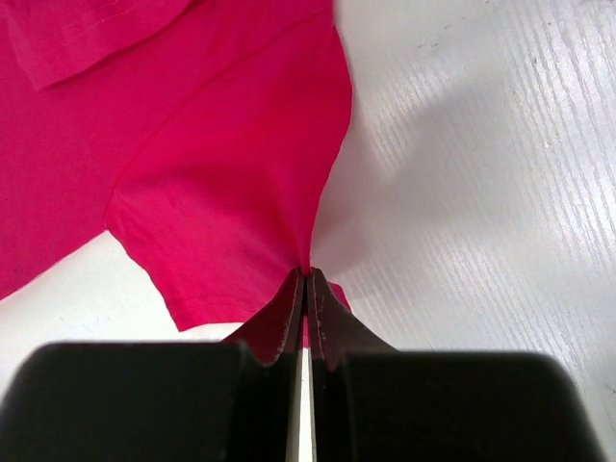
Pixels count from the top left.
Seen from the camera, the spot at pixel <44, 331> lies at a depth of 368 millimeters.
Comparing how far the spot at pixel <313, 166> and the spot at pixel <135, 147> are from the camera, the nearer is the spot at pixel <313, 166>.
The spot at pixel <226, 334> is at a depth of 269 millimeters.
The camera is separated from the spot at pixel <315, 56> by 176 millimeters.
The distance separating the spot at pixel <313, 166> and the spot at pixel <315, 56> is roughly 52 millimeters.
